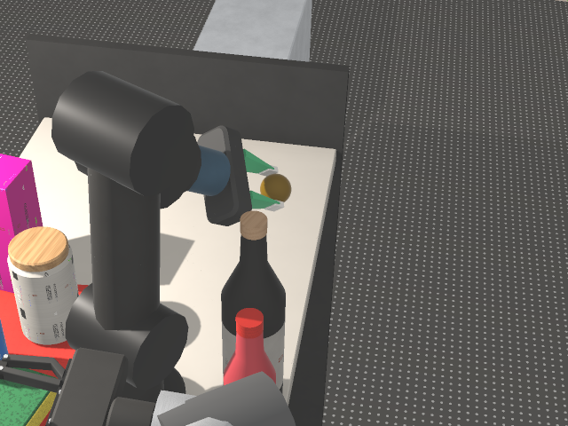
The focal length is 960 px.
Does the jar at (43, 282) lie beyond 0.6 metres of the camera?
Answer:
yep
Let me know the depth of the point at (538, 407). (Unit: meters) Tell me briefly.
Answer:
The camera is 2.28 metres from the point at (538, 407).
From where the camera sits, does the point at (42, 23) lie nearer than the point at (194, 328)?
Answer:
nope
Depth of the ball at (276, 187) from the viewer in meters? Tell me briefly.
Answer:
1.29 metres, roughly.
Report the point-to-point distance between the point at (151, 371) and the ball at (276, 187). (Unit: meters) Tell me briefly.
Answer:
About 0.31 metres.
